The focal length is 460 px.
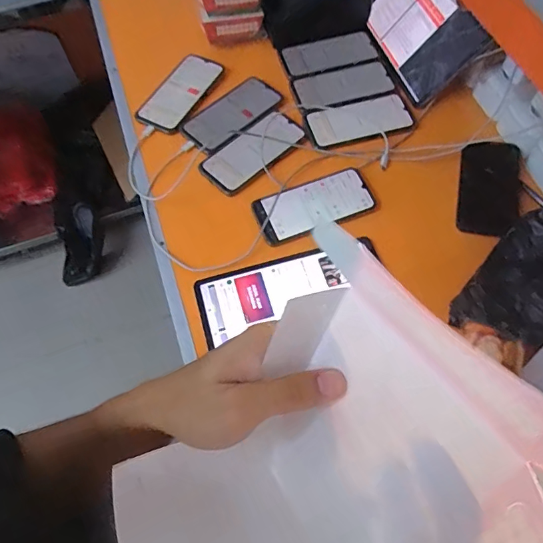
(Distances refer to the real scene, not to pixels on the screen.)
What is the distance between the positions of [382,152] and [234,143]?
0.760 ft

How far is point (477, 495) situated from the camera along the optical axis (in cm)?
18.7

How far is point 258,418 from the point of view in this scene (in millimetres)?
244

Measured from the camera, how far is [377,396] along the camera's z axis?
0.237 meters

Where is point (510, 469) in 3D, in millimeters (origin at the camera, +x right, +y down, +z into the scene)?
(95, 79, 178)

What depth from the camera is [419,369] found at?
0.213 metres

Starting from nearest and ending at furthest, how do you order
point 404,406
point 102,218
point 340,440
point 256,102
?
point 404,406 → point 340,440 → point 256,102 → point 102,218

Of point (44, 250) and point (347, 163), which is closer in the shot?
point (347, 163)

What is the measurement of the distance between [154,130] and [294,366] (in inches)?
23.78

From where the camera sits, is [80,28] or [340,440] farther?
[80,28]

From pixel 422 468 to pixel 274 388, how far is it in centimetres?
8.3

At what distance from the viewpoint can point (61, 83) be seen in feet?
6.076

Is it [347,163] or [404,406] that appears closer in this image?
[404,406]

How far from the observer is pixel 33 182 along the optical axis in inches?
63.68

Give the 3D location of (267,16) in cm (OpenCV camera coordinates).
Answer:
(-0.7, -44.2, 80.7)

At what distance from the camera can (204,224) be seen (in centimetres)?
68.4

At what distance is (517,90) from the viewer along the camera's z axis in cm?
69.6

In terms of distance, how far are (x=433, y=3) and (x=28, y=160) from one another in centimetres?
138.2

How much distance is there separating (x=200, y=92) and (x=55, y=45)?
4.126 feet

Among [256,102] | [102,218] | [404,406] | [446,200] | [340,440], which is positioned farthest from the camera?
[102,218]

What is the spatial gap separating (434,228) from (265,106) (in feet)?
1.102

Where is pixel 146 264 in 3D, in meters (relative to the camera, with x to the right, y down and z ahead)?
(-0.435, -0.024, 1.596)

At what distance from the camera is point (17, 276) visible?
155.8 cm
